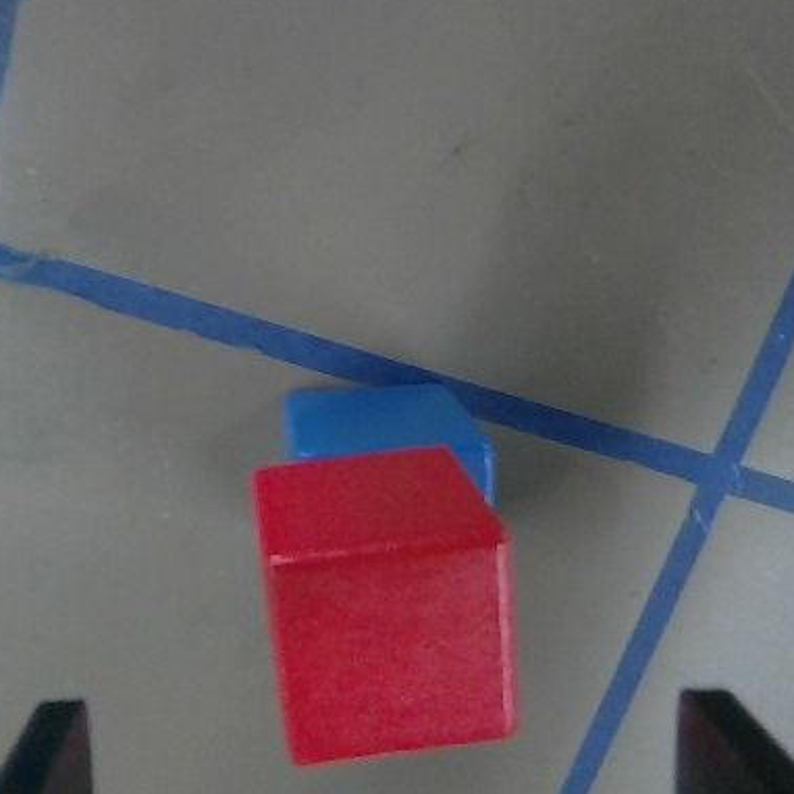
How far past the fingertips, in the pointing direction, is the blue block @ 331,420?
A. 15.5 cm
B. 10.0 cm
B
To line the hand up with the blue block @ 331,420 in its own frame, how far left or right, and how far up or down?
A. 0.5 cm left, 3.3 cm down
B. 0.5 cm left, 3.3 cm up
B
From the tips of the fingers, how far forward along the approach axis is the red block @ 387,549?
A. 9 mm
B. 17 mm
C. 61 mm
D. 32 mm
D
